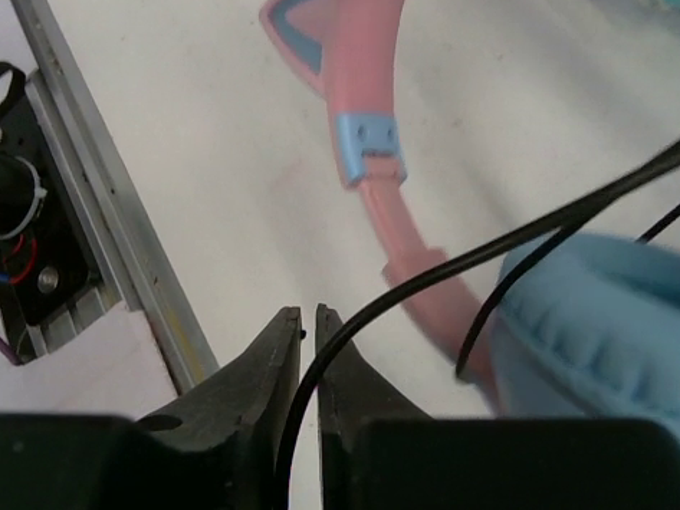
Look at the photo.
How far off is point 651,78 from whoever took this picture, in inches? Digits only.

11.4

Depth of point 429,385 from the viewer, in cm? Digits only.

30.2

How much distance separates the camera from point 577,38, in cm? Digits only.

30.9

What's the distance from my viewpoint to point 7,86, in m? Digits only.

0.455

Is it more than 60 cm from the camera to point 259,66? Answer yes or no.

No

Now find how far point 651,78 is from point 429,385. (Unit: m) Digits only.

0.197

